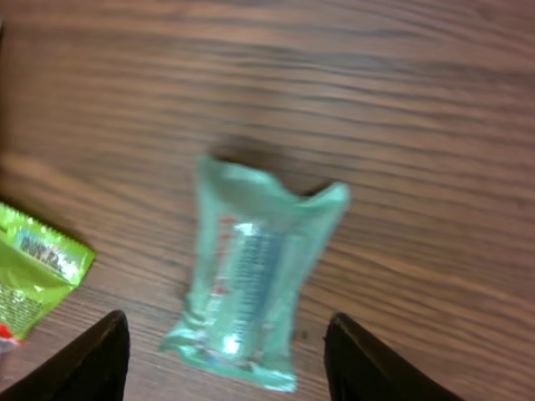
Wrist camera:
Is the gripper located left or right of the teal wipes packet at <266, 227> in the camera view?
Left
Pick the teal wipes packet at <266, 227> as your reference: is the green packet at <29, 262> to the left or to the right in the frame?
Left
